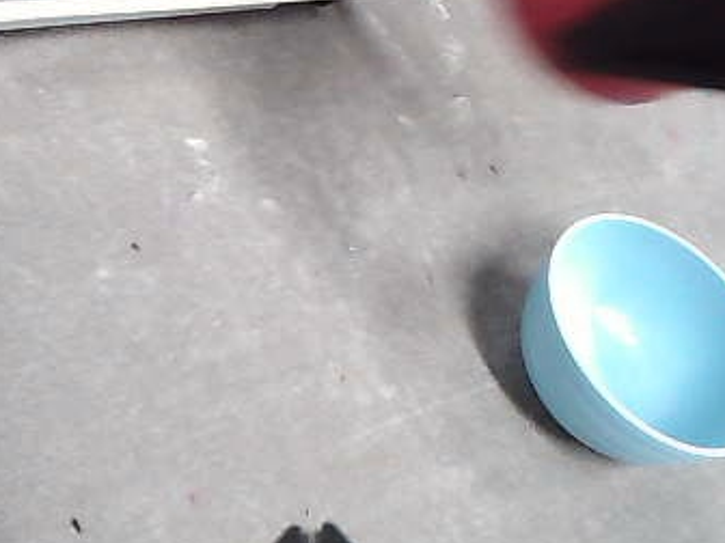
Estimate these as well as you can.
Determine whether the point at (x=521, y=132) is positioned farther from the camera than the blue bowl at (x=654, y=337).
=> Yes.
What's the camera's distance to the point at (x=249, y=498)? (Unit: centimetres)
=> 36.8 centimetres.
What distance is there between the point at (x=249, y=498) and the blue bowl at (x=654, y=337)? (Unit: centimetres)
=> 23.6 centimetres.
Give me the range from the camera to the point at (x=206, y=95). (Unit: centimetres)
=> 47.7 centimetres.
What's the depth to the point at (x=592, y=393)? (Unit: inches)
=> 16.1 inches.
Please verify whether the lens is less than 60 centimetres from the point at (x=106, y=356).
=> Yes.
